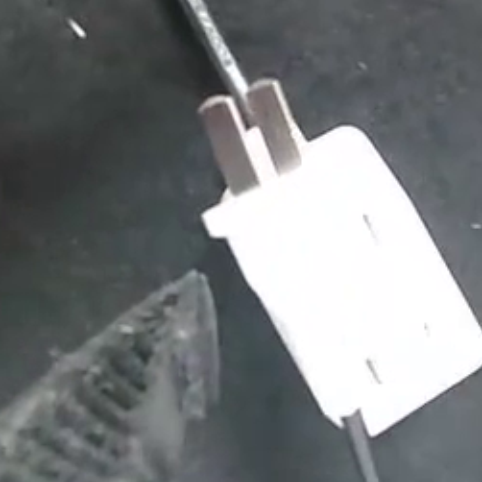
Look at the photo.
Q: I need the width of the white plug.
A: I'd put it at 0.032 m.
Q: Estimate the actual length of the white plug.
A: Estimated 0.057 m.
